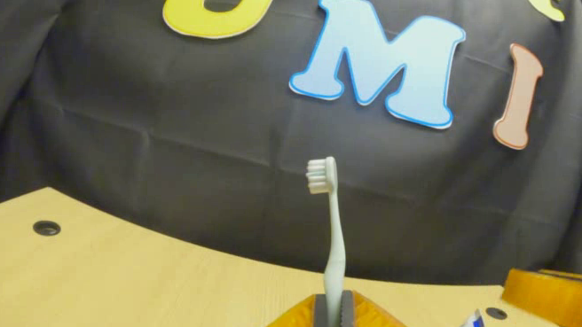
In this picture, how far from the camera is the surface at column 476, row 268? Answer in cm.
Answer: 70.7 centimetres.
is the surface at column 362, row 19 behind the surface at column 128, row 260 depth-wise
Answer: Yes.
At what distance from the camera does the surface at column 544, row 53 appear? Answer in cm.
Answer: 63.3 centimetres.
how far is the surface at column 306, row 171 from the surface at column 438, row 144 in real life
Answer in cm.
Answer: 36.0 centimetres.
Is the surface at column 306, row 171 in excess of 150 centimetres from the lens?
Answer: No.
